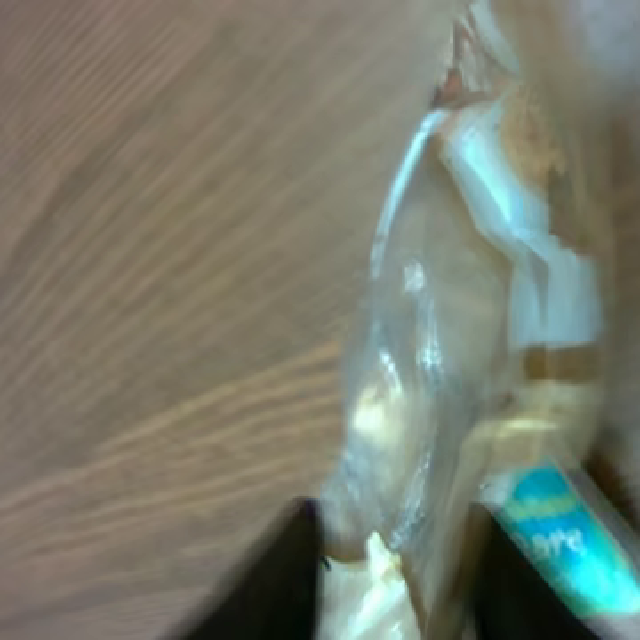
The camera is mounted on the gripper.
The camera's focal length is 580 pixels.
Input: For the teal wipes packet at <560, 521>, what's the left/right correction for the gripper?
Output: Right 0.051 m
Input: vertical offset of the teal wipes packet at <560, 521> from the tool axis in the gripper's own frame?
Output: Down 0.066 m
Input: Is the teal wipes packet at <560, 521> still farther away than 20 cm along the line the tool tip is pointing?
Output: No
